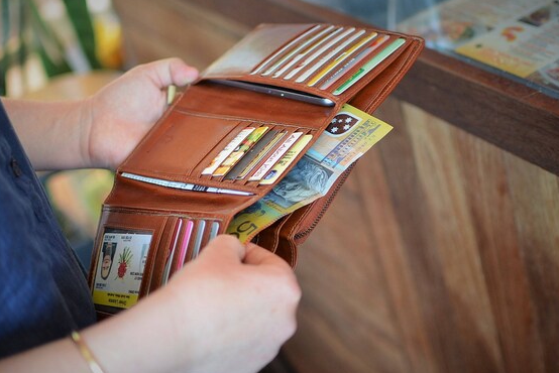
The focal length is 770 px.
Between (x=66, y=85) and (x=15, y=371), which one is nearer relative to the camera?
(x=15, y=371)

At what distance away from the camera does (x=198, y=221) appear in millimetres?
760

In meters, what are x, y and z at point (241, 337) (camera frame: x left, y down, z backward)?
(0.03, 0.11, -0.59)

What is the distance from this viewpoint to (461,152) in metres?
1.03

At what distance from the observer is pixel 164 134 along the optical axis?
2.90ft

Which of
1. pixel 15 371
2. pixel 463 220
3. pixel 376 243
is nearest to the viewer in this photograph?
pixel 15 371

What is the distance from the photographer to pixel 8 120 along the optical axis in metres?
0.72

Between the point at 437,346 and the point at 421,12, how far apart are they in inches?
23.3

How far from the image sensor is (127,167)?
857 millimetres

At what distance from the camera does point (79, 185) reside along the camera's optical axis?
232 cm

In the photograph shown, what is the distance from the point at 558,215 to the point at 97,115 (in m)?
0.55

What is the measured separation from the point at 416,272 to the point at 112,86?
2.06 ft

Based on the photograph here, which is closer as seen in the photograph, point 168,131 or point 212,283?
point 212,283

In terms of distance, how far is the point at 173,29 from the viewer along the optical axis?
1.79m

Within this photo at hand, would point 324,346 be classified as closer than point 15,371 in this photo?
No

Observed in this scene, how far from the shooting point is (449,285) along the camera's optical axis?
1227 mm

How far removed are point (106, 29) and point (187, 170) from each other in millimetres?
2048

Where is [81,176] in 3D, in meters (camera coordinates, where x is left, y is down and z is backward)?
(0.60, -0.03, -2.31)

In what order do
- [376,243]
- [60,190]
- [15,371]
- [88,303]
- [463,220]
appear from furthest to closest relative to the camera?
[60,190] → [376,243] → [463,220] → [88,303] → [15,371]

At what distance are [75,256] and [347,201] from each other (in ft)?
2.25

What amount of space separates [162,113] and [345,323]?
0.85 meters

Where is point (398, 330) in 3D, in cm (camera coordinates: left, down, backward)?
(-22, 27, -146)

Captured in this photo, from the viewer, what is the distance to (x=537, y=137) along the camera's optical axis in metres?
0.86
